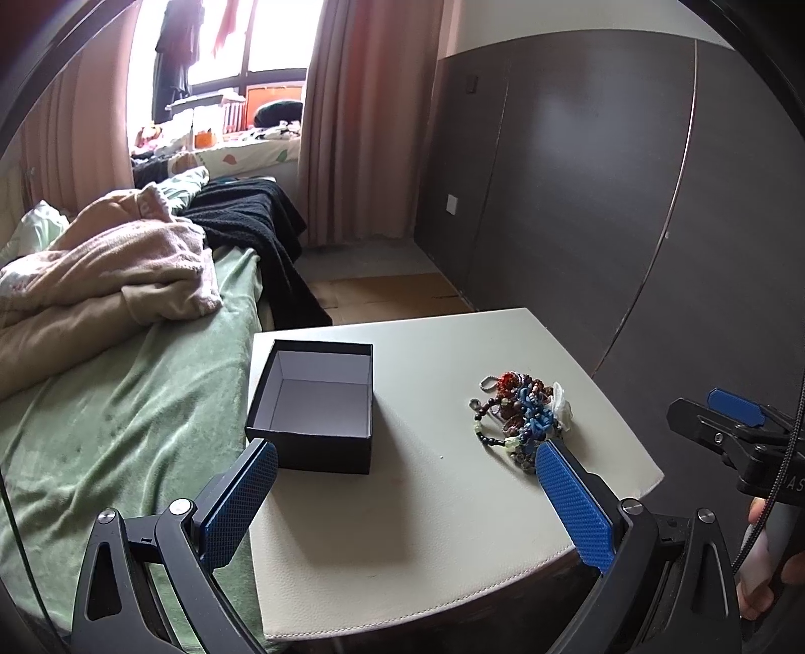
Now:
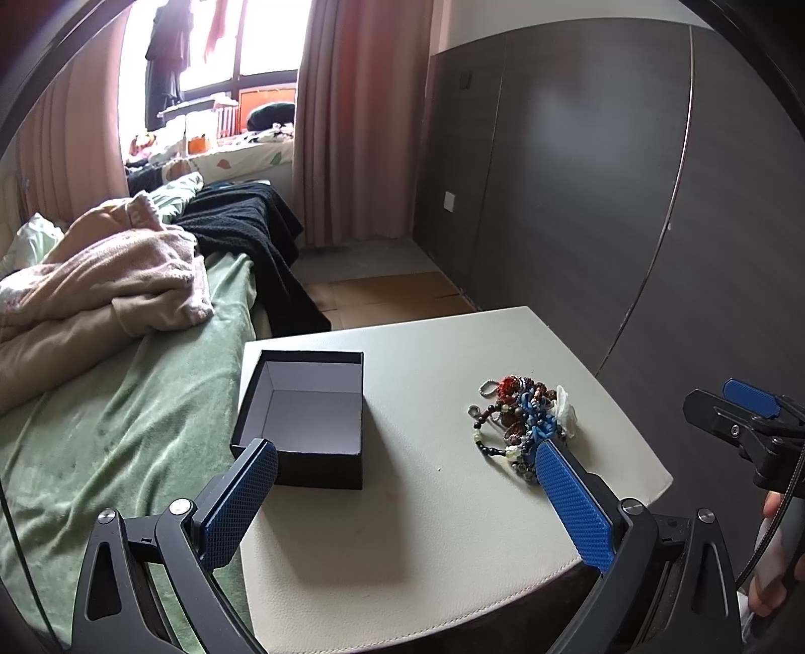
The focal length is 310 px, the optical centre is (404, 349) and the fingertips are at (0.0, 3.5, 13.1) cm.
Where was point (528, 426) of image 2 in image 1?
[526, 419]
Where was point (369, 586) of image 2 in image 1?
[374, 566]
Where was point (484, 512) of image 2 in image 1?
[484, 498]
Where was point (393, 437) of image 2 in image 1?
[398, 427]
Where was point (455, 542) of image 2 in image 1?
[456, 525]
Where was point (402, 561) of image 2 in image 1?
[406, 543]
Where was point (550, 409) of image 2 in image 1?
[547, 404]
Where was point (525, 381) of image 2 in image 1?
[524, 377]
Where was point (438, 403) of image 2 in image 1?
[441, 397]
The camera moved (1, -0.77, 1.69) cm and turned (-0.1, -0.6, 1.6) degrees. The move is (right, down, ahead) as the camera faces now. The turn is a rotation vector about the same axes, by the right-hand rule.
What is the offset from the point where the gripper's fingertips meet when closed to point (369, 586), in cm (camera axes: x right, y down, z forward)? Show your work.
In image 1: (374, 566)
Lens distortion: too large to triangulate
Depth ~ 17.9 cm
Right of the camera ~ -2.6 cm
Down from the camera ~ 17.5 cm
From the fingertips = (right, down, depth) - fingertips = (-2.6, 17.5, 17.9) - (0.0, 3.5, 13.1) = (-2.6, 14.0, 4.8) cm
Between the fingers? no
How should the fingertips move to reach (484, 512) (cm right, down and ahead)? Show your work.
In image 1: (484, 498)
Lens distortion: too large to triangulate
Depth ~ 23.4 cm
Right of the camera ~ 6.9 cm
Down from the camera ~ 14.0 cm
From the fingertips = (right, down, depth) - fingertips = (6.9, 14.0, 23.4) - (0.0, 3.5, 13.1) = (6.9, 10.5, 10.3) cm
Between the fingers? no
